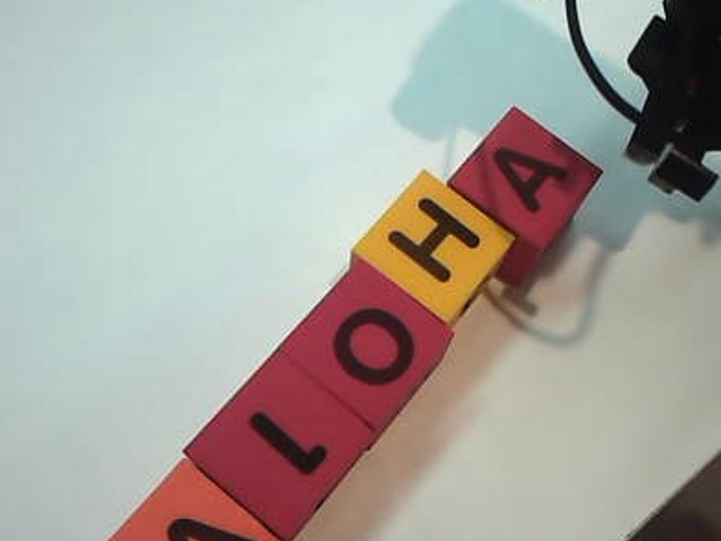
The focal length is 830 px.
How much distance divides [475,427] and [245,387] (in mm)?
110

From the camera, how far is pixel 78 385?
1.232 feet

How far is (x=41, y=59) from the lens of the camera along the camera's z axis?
433mm

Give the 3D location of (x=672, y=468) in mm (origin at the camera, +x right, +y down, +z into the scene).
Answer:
(141, 90, 368)

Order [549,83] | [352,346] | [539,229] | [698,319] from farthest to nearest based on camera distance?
[549,83] → [698,319] → [539,229] → [352,346]

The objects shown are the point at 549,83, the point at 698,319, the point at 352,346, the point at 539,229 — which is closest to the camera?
the point at 352,346

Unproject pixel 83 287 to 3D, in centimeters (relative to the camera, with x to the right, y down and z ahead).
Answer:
(-12.4, 0.8, 39.1)

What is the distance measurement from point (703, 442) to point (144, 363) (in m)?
0.26

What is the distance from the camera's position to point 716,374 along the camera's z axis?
38.6 cm

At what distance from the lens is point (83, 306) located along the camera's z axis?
0.39 meters

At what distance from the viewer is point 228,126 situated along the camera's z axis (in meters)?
0.42

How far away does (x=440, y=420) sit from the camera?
0.37 meters

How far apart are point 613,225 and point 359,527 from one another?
192mm

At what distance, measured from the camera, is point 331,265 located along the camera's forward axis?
0.40 metres

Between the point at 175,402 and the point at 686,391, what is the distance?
0.765 ft

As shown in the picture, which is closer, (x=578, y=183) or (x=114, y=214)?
(x=578, y=183)

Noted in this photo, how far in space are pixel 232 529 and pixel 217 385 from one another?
0.08 m

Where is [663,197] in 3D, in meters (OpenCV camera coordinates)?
(0.157, -0.038, 0.420)

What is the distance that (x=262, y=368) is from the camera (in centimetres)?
32.7

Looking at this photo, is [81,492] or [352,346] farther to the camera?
[81,492]

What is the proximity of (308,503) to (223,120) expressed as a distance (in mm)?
203

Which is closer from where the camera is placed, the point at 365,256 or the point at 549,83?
the point at 365,256

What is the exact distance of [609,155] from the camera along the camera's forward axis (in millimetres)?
428
